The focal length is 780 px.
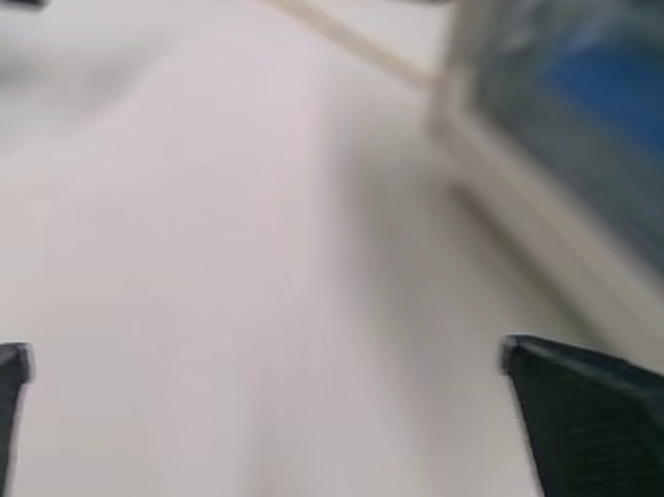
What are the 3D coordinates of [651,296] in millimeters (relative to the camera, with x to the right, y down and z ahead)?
(98, 15, 252)

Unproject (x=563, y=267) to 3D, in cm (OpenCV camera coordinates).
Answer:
(8.2, 0.7, 28.9)

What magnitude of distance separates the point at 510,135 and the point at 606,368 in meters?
0.27

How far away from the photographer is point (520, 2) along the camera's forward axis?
336 mm

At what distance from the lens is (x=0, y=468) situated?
83 mm

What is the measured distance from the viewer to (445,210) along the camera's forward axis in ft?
1.16

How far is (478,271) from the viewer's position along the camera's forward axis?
0.31 metres

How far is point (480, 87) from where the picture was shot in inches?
13.89

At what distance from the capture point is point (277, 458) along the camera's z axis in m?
0.22

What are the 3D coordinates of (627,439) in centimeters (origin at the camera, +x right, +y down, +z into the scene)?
(2.7, 1.8, 7.4)

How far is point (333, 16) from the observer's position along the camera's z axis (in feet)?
1.93

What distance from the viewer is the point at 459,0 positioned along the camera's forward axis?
34.2 cm

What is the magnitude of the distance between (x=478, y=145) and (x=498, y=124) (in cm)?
1.7

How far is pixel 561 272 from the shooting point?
29.1 cm

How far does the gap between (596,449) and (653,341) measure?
0.605 feet
